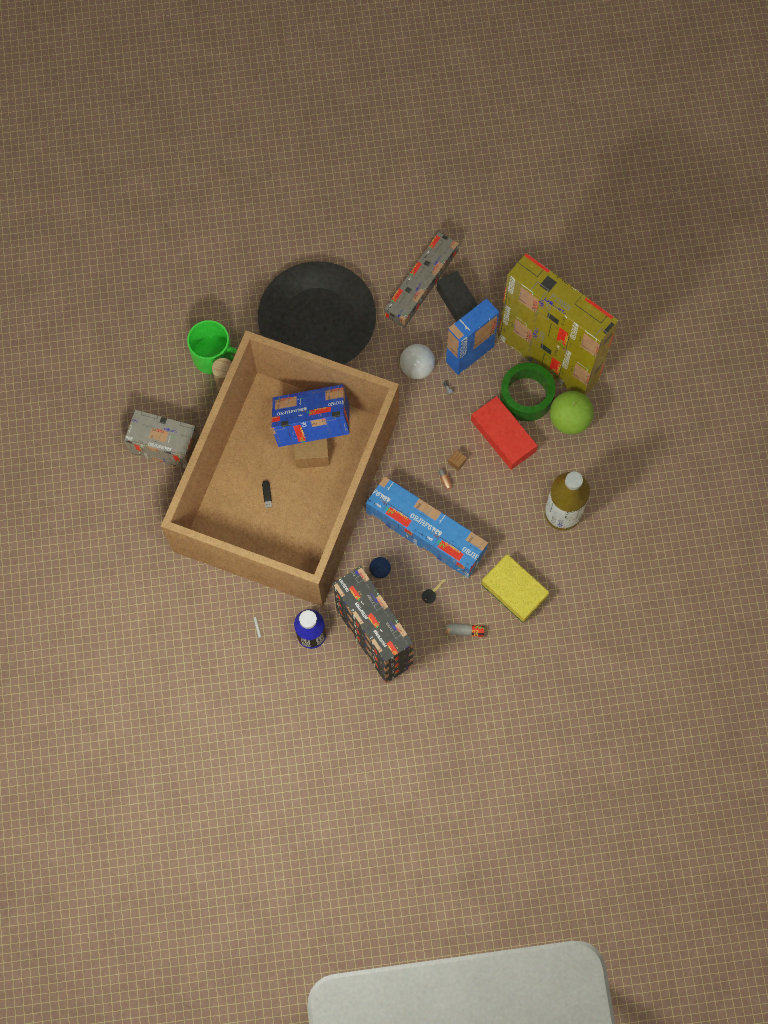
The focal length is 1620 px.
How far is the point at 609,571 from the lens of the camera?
301.3 centimetres

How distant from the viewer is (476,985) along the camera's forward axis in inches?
92.92

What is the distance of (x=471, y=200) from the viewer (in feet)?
10.614

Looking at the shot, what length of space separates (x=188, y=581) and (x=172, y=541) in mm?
102

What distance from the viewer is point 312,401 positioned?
2.985 m

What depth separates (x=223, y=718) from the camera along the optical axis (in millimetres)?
2939

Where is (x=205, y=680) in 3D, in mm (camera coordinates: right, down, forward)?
(-326, 308, 2959)

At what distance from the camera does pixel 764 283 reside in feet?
10.427

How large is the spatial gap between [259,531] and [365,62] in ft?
3.351

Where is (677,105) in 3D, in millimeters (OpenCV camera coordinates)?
(597, -826, 3293)

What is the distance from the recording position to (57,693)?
295.4cm

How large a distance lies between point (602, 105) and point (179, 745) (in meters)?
1.535

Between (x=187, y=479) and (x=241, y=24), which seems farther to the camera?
(x=241, y=24)

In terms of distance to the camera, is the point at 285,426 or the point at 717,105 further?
the point at 717,105

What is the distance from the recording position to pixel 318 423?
2954 millimetres

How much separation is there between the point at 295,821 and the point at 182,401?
83.0 centimetres

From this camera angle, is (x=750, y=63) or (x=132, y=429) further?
(x=750, y=63)

